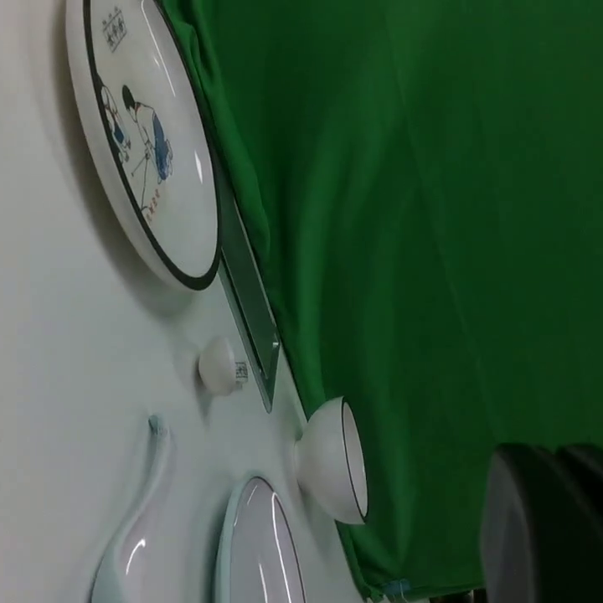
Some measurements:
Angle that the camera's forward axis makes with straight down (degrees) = 80
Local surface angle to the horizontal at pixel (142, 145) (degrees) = 0
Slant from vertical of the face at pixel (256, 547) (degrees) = 84
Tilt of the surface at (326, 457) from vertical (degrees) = 28
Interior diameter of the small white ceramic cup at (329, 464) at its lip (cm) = 10
